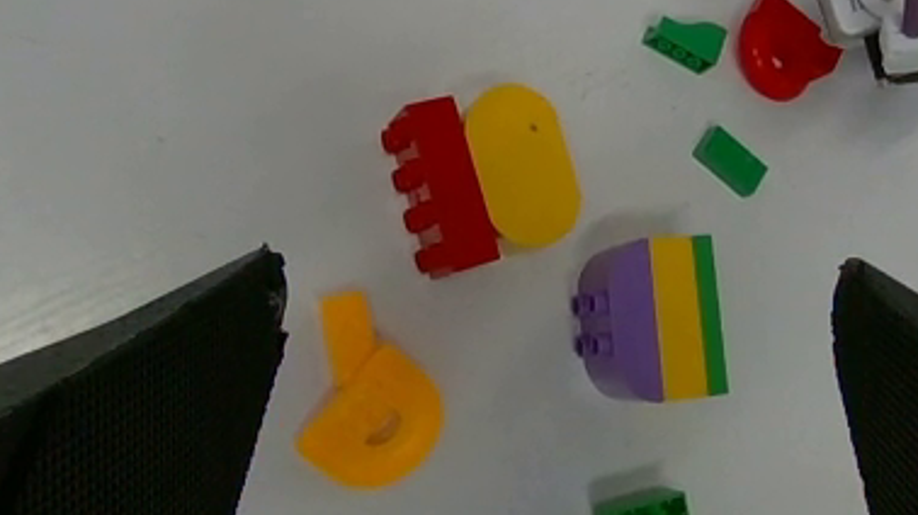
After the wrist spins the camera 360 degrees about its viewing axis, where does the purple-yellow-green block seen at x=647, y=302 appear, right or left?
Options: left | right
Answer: right
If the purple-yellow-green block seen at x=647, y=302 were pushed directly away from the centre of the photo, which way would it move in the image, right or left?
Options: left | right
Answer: right
